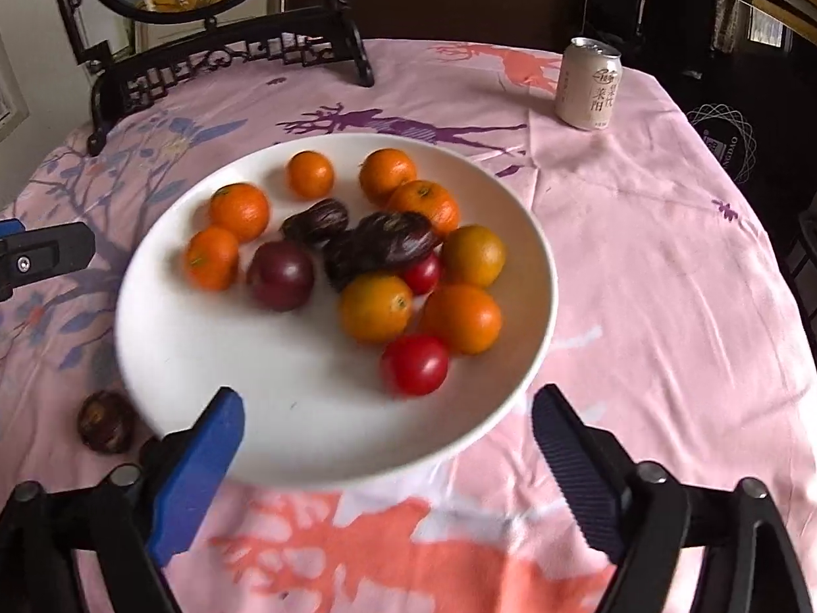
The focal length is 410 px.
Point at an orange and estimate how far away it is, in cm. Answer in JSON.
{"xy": [240, 209], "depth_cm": 24.5}
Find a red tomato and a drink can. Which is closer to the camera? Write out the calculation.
Red tomato: at (413, 361), depth: about 17.8 cm
Drink can: at (592, 70), depth: about 31.7 cm
Depths: 17.8 < 31.7
Answer: red tomato
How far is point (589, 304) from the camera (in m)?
0.227
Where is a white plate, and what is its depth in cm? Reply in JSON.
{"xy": [324, 423], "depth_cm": 18.6}
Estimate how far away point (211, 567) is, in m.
0.143
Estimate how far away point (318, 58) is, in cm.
47.7
